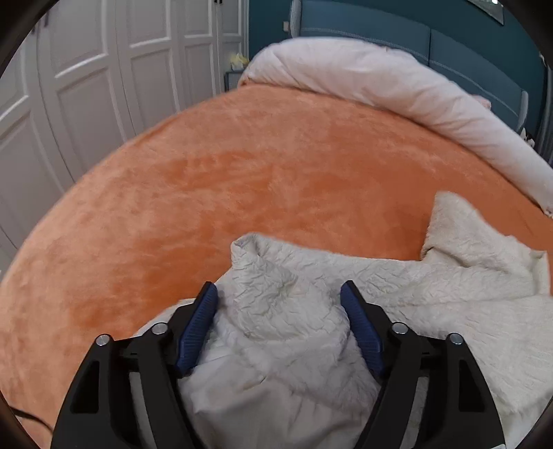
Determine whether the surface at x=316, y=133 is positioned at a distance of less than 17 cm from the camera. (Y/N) N.
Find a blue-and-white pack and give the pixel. No blue-and-white pack in view, so I can't say.
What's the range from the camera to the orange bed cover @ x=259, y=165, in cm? Around 25.9 cm.
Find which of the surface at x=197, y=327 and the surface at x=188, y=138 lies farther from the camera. The surface at x=188, y=138 is the more distant one.
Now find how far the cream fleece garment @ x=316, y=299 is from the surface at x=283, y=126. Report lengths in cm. Roughly 33.2 cm.
